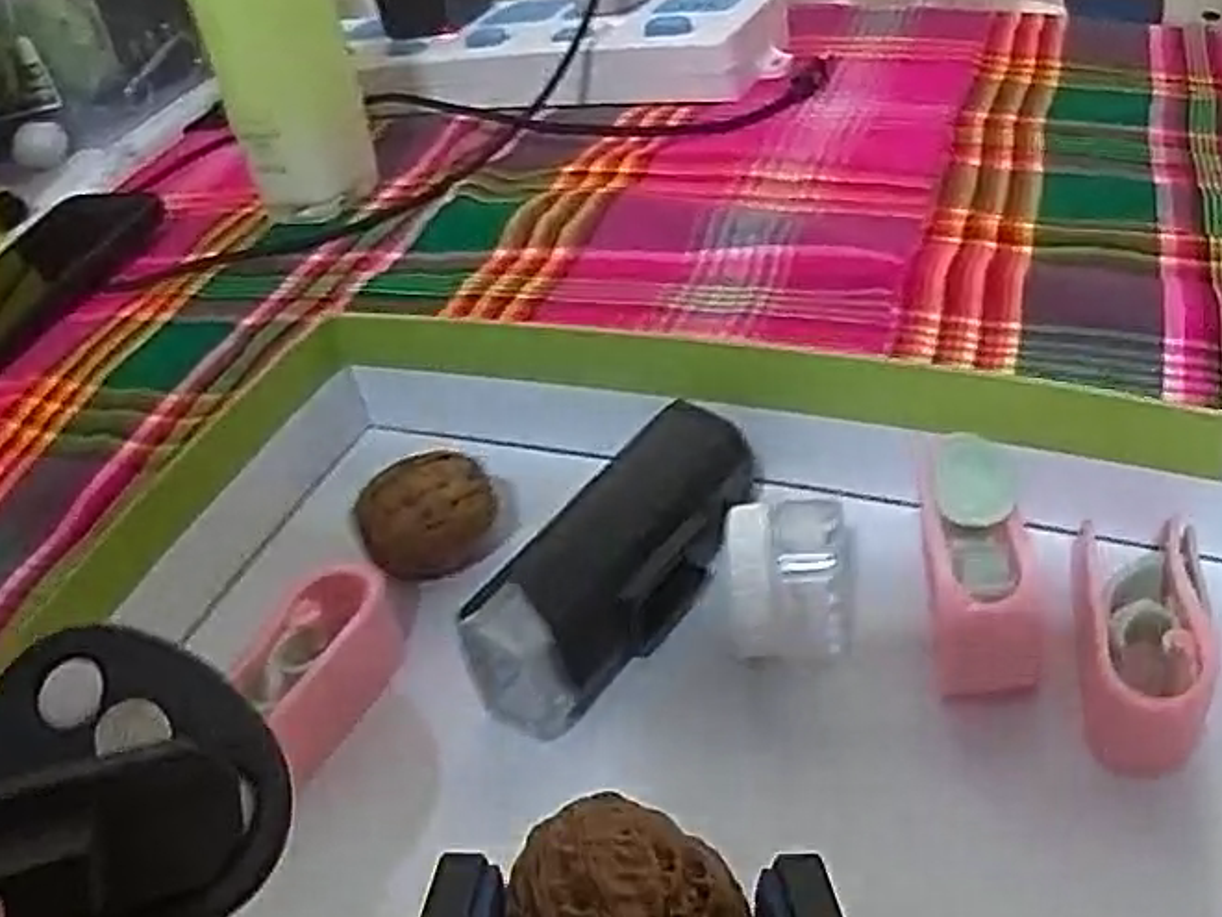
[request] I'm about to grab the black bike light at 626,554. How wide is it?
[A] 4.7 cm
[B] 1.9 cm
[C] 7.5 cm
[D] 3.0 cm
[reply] D
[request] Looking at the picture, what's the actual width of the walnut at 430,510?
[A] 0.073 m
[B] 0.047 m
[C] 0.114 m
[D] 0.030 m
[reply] D
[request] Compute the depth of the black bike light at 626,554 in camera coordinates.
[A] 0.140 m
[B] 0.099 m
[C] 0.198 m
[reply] C
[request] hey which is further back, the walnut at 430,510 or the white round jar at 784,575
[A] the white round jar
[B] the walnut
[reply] B
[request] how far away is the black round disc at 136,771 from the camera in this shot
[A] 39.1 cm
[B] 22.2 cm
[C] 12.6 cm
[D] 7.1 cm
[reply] C
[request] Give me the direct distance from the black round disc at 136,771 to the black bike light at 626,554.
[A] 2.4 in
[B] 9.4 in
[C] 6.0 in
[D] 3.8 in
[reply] D
